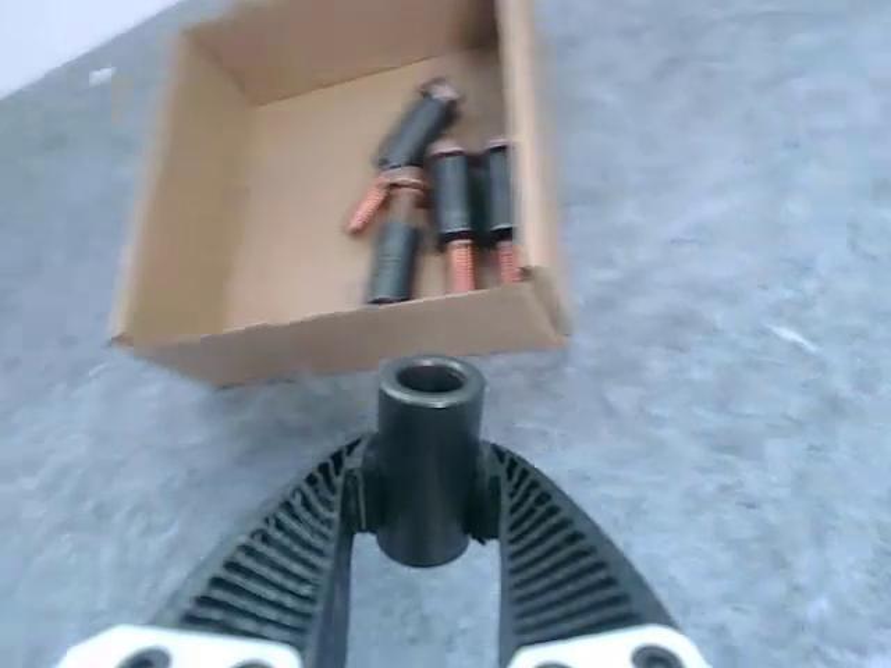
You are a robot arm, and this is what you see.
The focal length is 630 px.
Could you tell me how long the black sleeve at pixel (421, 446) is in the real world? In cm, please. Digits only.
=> 4.0
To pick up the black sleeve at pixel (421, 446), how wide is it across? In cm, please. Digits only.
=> 1.9
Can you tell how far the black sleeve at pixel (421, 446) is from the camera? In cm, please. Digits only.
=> 10.8
